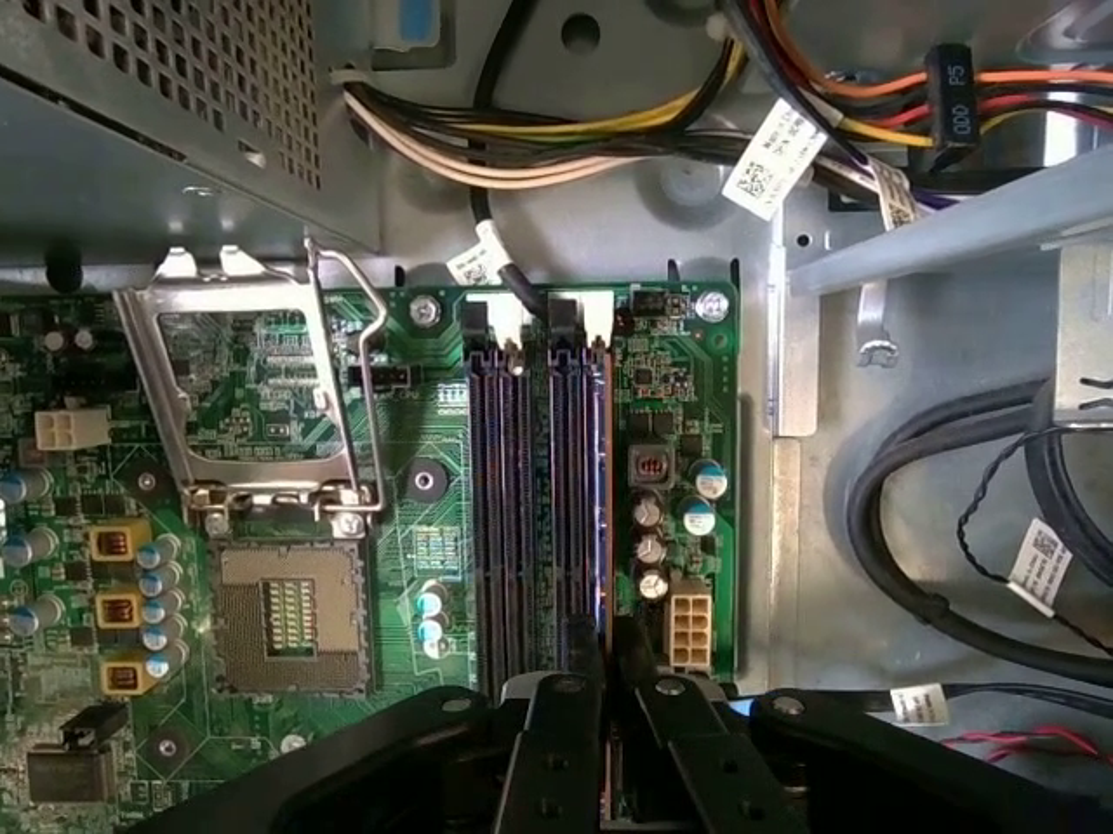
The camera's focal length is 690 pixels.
[request] Which vertical edge of the frame is the closest one to the open processor socket, right or left? Format: JSON
[reply] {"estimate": "left"}
[request] Which would survive longer if the image were gradually cropped from the left: the ram or the open processor socket? Format: JSON
[reply] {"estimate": "the ram"}
